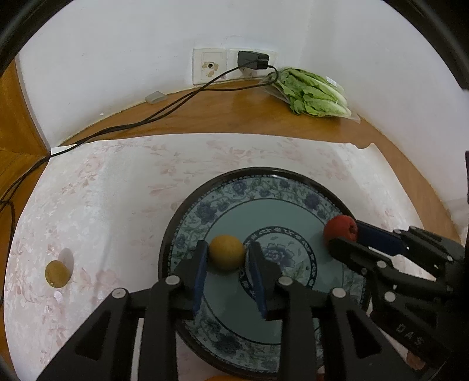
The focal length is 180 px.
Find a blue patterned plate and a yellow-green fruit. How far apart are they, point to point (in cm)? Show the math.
Blue patterned plate: at (280, 209), depth ≈ 15.7 cm
Yellow-green fruit: at (225, 249), depth ≈ 11.1 cm
Difference in the image plane ≈ 5.5 cm
Depth difference = 15.7 - 11.1 = 4.6 cm
Straight-line distance = sqrt(difference in the image plane^2 + depth difference^2) = sqrt(5.5^2 + 4.6^2) = 7.2 cm
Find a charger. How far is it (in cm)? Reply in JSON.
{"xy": [246, 57], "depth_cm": 31.3}
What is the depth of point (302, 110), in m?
0.31
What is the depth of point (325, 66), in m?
0.40
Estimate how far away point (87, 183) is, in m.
0.16
